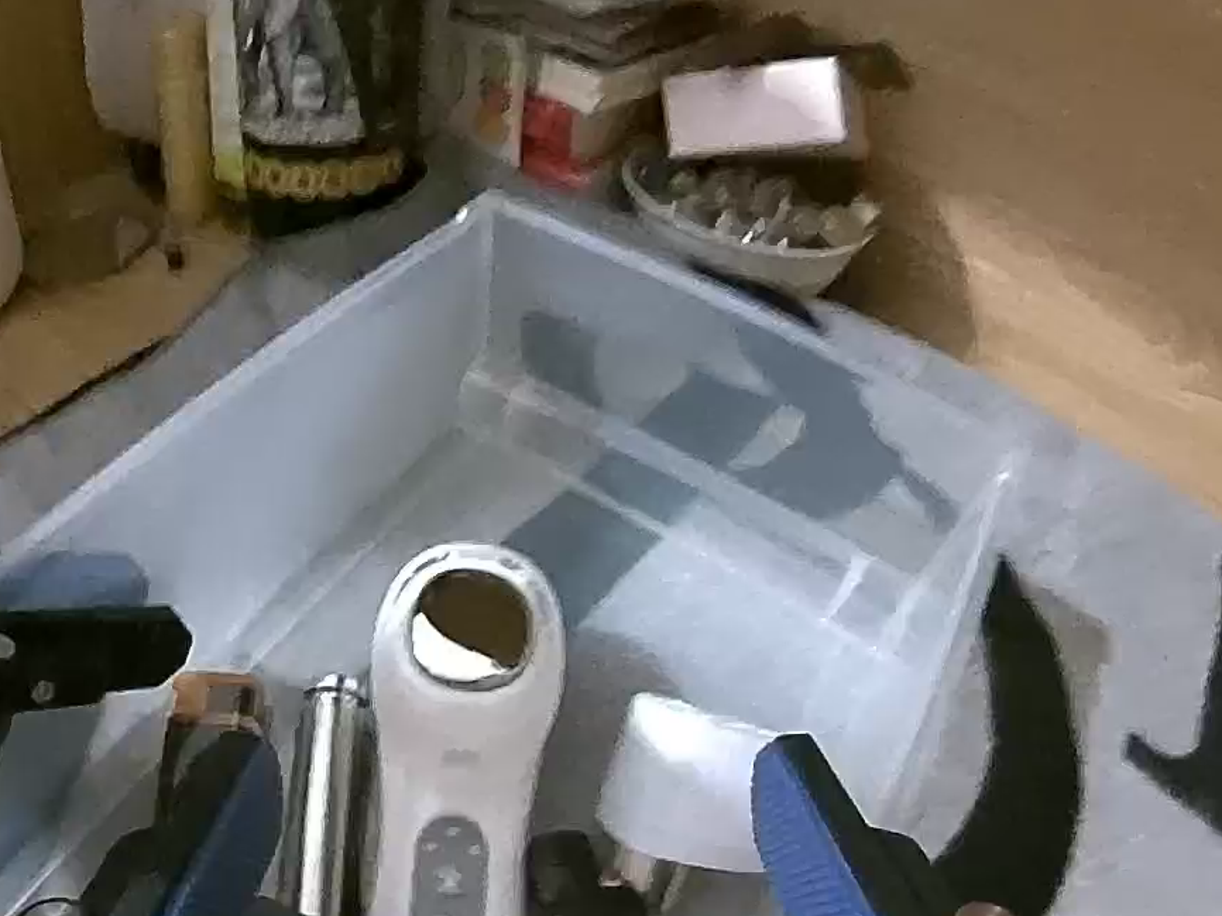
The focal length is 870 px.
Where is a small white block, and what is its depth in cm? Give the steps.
Position in the image: (682, 781)
Edge pixels: (675, 864), (705, 711)
Size in the image = √((705 − 675)² + (864 − 711)²) = 156 px
Physical size ≈ 3.1 cm
Distance = focal length × physical size / size in the image = 870 × 3.1 / 156 = 17.3 cm
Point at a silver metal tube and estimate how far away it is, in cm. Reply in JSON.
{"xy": [323, 846], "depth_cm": 17.1}
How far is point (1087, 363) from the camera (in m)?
0.330
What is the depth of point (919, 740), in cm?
13.7
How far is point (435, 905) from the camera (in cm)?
16.1
